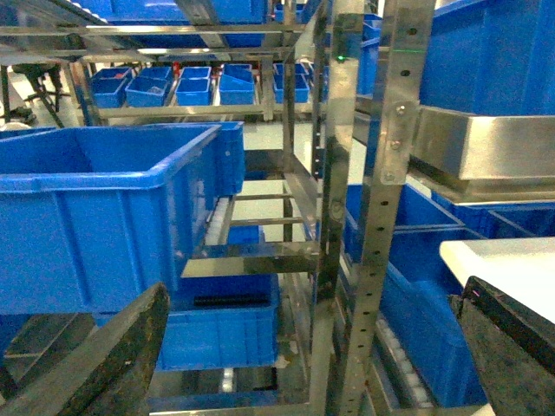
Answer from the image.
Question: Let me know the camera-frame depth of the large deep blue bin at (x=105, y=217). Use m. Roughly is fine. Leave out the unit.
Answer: 0.36

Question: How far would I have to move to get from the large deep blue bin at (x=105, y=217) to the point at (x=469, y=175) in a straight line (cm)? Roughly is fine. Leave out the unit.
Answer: 40

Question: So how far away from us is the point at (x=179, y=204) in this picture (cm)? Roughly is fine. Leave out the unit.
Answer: 46

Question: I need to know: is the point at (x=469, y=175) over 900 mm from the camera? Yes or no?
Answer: No.

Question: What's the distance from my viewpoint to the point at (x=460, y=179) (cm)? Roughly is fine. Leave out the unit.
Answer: 43

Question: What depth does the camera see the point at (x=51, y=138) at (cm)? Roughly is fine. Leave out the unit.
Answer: 72

